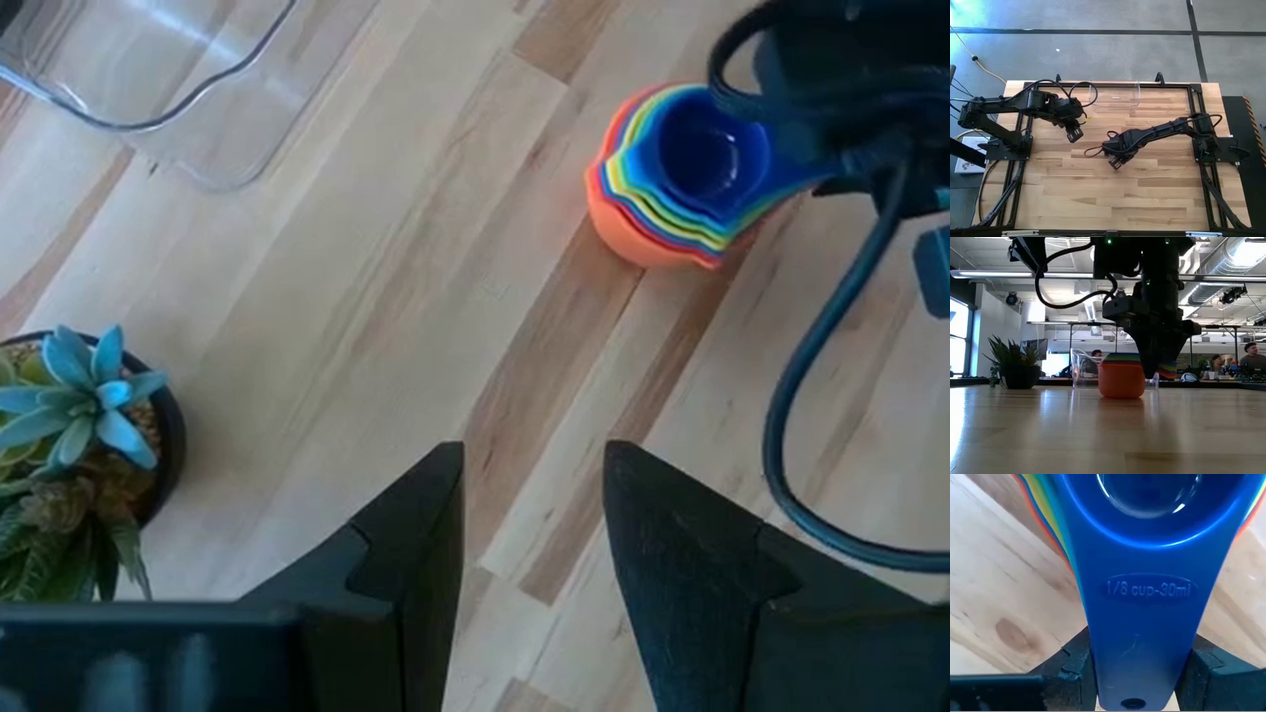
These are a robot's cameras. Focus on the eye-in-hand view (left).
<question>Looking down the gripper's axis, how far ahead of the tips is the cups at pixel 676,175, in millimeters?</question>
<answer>206 millimeters.</answer>
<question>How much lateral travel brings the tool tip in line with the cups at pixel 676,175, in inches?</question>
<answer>Right by 3.0 inches.</answer>
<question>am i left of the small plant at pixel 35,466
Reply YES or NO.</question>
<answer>NO.</answer>
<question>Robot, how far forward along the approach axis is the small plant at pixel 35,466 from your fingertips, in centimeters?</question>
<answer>12.2 centimeters.</answer>
